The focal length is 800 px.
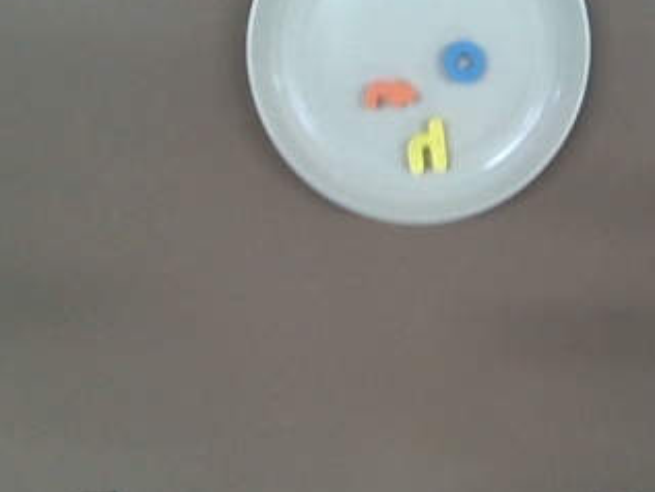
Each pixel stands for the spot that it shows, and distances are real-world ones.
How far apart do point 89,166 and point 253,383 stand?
0.180 m

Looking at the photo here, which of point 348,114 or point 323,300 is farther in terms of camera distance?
point 323,300

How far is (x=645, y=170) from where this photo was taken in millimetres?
481

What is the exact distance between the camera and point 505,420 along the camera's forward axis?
21.54 inches

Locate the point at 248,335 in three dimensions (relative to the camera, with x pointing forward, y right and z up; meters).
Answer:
(0.550, -0.051, -0.060)

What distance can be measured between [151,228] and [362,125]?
0.155 meters

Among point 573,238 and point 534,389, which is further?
point 534,389

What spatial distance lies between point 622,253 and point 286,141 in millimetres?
226

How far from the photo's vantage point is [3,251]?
55.1 cm

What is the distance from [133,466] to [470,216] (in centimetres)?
30.2

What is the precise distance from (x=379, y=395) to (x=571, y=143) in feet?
0.703

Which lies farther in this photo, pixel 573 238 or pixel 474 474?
pixel 474 474

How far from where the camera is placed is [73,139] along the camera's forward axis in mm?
521

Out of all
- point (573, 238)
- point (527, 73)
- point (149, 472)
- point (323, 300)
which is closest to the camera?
point (527, 73)

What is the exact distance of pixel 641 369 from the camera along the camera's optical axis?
523 millimetres

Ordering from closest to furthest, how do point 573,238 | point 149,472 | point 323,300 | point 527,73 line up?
1. point 527,73
2. point 573,238
3. point 323,300
4. point 149,472

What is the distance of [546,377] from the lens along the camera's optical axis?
0.533 metres

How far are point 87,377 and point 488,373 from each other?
0.276 m

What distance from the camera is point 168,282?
54.5 centimetres

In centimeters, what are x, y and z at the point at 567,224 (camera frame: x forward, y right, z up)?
(49.9, 15.4, 1.4)

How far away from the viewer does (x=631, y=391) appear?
1.735ft

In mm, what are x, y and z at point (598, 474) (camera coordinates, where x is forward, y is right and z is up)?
(552, 192, -162)

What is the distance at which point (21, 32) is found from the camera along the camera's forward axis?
50.3 cm
